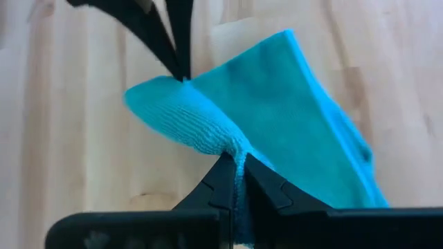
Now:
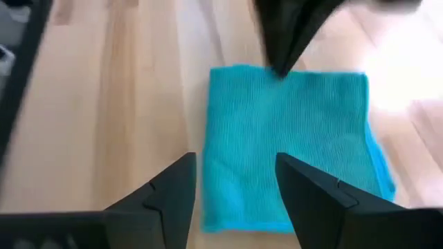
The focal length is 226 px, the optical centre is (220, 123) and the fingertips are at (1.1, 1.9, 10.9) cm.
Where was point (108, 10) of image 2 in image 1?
[29, 25]
